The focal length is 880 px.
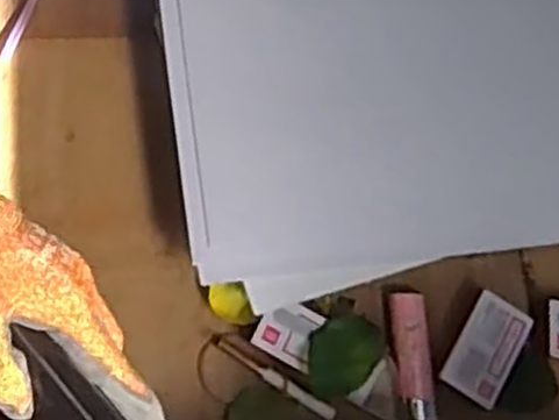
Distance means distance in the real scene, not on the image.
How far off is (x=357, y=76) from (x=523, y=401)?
9.36 inches

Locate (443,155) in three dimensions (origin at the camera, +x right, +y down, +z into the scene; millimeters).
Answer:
(108, -39, 630)

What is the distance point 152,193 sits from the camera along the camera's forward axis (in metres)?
0.593

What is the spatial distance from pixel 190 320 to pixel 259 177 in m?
0.105

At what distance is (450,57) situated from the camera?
0.644 metres

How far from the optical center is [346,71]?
0.630 meters

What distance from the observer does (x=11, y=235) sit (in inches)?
16.33

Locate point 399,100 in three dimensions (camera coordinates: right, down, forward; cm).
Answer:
(8.0, -7.8, 63.2)

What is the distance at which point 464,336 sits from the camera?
611 mm

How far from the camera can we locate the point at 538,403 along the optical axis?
0.622m

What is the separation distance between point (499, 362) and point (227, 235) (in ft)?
0.642

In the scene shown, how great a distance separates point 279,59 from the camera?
0.621 meters

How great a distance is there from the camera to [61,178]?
596 millimetres

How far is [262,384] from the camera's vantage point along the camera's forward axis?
1.916ft

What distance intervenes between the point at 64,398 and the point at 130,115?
242mm

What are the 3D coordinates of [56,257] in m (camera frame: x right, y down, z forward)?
(-0.111, 0.024, 0.430)

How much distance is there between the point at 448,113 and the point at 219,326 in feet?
0.713
